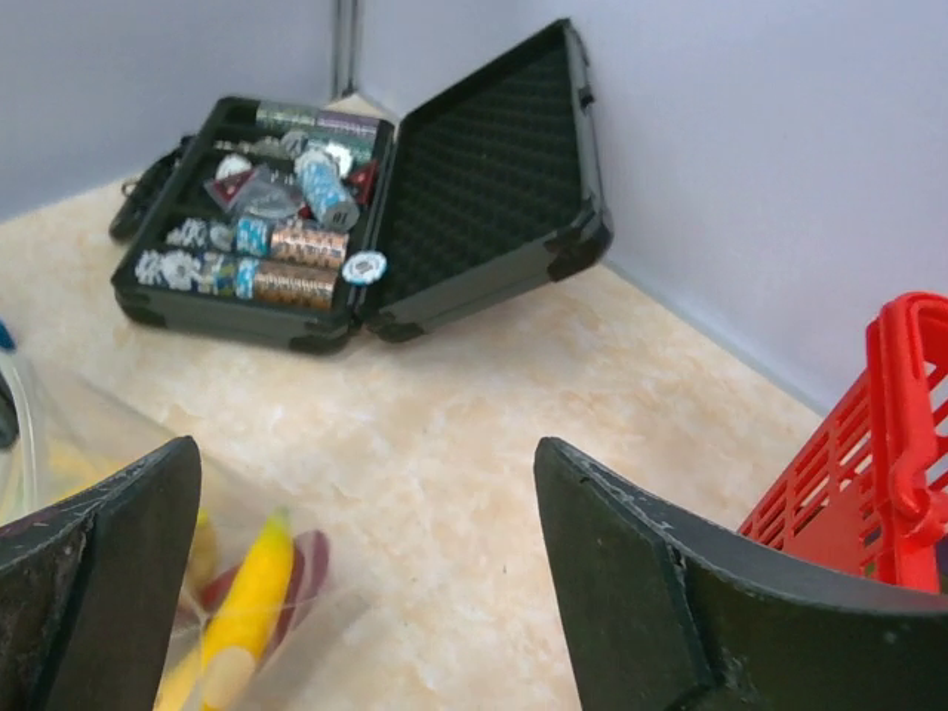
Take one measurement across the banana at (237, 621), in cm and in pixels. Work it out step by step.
Physical span ≈ 3.3 cm
Edges: (219, 609), (268, 641)
Span in pixels = √((268 - 219)² + (641 - 609)²) = 59 px
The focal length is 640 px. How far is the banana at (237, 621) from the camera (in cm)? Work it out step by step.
Distance from the camera = focal length · physical span / span in pixels = 640 · 3.3 / 59 = 35.8 cm
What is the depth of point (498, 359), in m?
0.600
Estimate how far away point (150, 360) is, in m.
0.560
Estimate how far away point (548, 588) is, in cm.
46.4
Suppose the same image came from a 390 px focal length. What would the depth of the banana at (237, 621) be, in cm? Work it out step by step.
Distance from the camera = focal length · physical span / span in pixels = 390 · 3.3 / 59 = 21.8 cm
